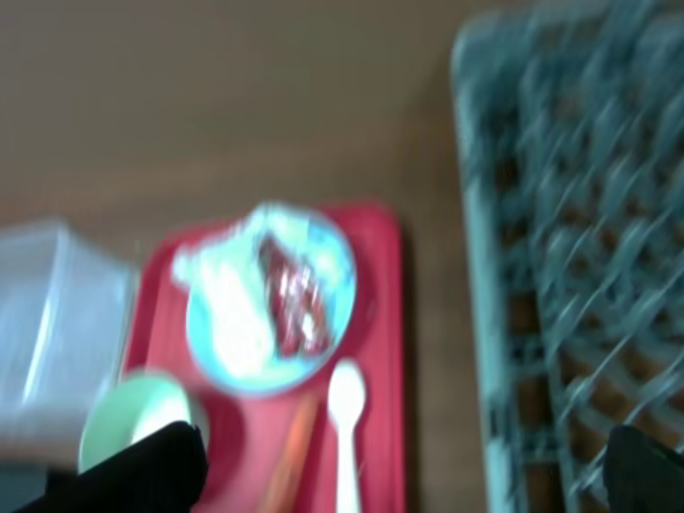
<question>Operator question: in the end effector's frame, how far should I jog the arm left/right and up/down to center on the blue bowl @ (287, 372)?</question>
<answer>Move the gripper 4.3 inches left and 8.2 inches down.</answer>
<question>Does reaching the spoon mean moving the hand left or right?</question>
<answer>Left, no doubt.</answer>
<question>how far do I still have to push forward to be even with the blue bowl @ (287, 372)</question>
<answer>11.9 inches or so.</answer>
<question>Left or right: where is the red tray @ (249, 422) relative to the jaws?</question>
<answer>For the red tray, it's left.</answer>
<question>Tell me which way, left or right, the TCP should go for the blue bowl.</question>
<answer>Easy: left.</answer>
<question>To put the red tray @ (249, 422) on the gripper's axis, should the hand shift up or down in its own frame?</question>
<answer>In the tool frame, pointing straight at the red tray @ (249, 422) requires the gripper to move down.</answer>
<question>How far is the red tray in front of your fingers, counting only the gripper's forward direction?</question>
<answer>11.2 inches forward.</answer>
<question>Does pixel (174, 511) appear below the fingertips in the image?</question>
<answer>Yes.</answer>
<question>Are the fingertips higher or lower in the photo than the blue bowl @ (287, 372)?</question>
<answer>In the photo, the fingertips appear lower than the blue bowl @ (287, 372).</answer>
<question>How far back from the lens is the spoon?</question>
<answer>Roughly 17.1 inches from the viewpoint.</answer>
